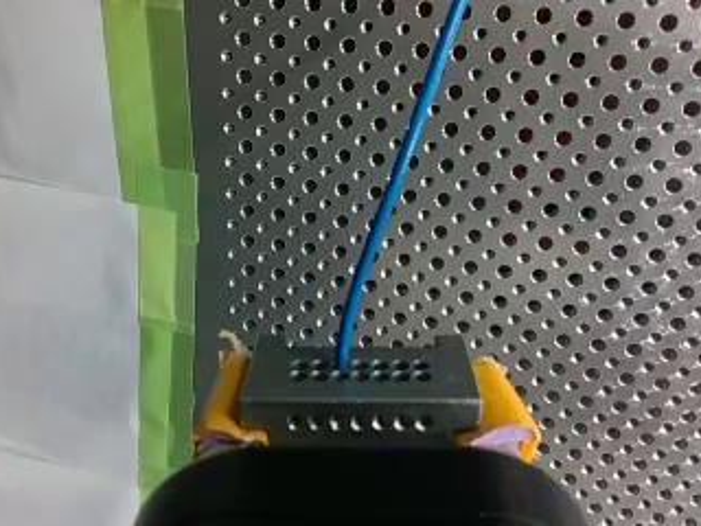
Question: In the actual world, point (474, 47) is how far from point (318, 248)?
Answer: 14.7 cm

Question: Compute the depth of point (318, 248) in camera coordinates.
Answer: 41.1 cm

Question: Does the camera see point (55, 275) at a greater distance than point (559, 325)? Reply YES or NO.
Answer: YES

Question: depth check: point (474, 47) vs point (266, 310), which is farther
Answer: point (266, 310)

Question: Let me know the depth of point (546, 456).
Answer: 43.2 cm

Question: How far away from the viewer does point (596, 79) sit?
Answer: 34.7 cm

